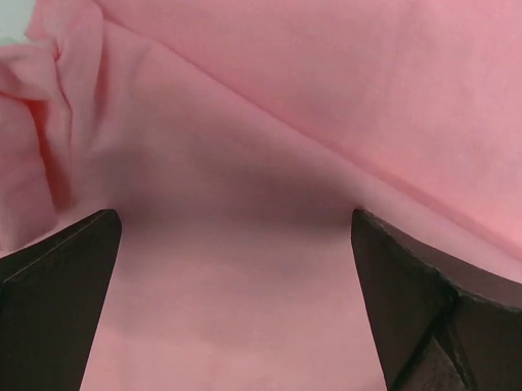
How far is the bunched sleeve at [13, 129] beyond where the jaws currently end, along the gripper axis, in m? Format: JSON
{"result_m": 0.016}
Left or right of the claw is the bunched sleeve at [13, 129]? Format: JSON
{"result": "left"}
